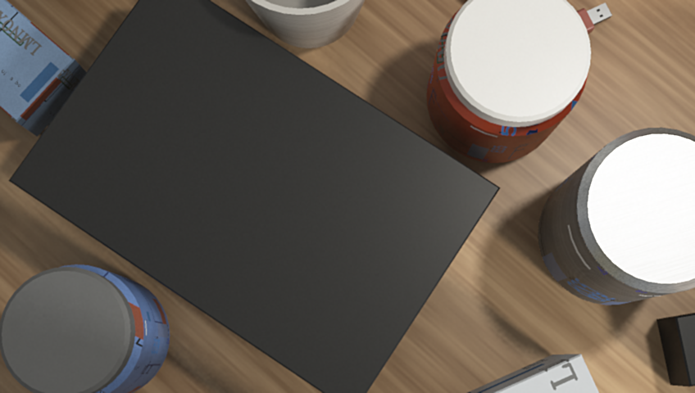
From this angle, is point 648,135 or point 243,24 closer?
point 648,135

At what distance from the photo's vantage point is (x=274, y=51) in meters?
0.53

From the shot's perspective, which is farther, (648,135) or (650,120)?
(650,120)

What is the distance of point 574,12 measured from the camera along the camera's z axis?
503 millimetres

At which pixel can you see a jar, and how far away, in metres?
(83, 332), 0.481 metres

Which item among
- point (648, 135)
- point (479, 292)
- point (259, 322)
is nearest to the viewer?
point (648, 135)

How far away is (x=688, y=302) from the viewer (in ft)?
1.90

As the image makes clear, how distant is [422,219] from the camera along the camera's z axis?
1.708ft

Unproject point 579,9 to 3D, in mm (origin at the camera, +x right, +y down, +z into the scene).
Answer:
(128, -104, 604)

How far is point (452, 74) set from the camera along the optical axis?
500 millimetres

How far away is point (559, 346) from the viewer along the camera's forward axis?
0.58 metres

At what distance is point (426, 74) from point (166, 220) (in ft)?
0.56

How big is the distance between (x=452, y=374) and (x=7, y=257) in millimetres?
246

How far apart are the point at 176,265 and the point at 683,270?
232mm

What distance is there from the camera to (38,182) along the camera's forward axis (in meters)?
0.52

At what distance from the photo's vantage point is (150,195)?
0.52 meters

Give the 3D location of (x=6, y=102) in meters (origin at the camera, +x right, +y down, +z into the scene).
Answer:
(-0.175, -0.048, 0.558)

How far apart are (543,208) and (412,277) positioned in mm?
101
